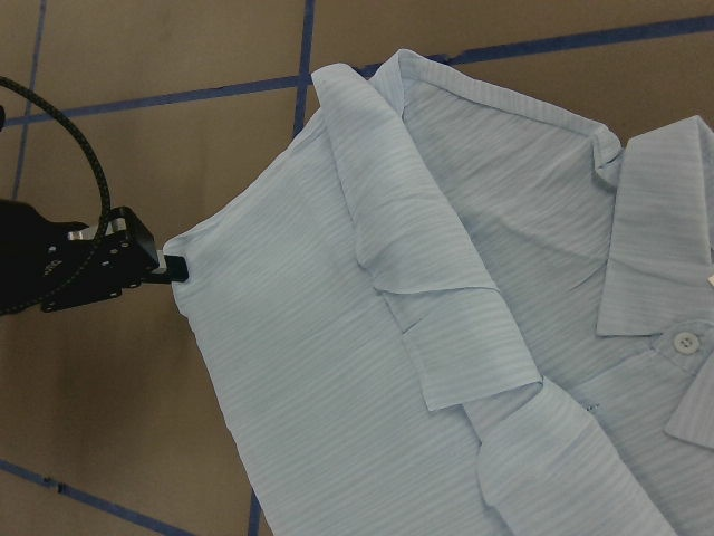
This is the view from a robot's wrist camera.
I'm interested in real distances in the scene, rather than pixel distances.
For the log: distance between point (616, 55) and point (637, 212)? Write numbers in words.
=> four inches
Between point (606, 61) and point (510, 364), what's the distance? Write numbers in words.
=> eight inches
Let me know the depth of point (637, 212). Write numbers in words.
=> twelve inches
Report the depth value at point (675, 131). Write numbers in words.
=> twelve inches
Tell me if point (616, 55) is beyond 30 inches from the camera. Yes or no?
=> no
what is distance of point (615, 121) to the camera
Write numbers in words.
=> thirteen inches
